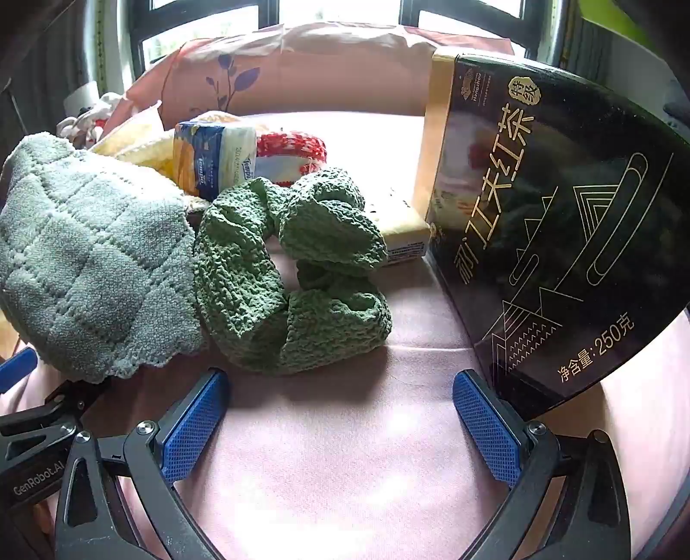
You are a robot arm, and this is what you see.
**Tell me how far into the scene the point at (442, 305) sits, measured from the camera. [centimetres] Answer in a sentence.**
The point at (442, 305) appears at a camera distance of 13.0 centimetres.

**How far apart, point to point, are the point at (522, 217) and the point at (529, 298) (centimetres)? Answer in a sentence.**
A straight line from the point at (522, 217) to the point at (529, 298) would be 2.6 centimetres long.

**please estimate depth for the point at (522, 217)
[centimetres] Answer in a sentence.**
The point at (522, 217) appears at a camera distance of 6.8 centimetres.

**How much farther from the camera is the point at (402, 329) than the point at (214, 404) (centimetres)? Answer in a sentence.**
The distance from the camera to the point at (402, 329) exceeds that to the point at (214, 404) by 3.5 centimetres.

**How much distance lies between the point at (402, 329) and the point at (343, 98), point to point (centimetres)? Answer in a sentence.**
Measured in 3D, the distance from the point at (402, 329) to the point at (343, 98) is 45.2 centimetres.

**Along the viewing direction, how far away is the point at (141, 149) (centimetres)? Answer in a sentence.**
The point at (141, 149) appears at a camera distance of 12.9 centimetres.

**Given the point at (343, 98) and the point at (529, 298), return the one farther from the camera. Answer in a sentence.**
Ranking the point at (343, 98) and the point at (529, 298) by depth, the farther comes out as the point at (343, 98).

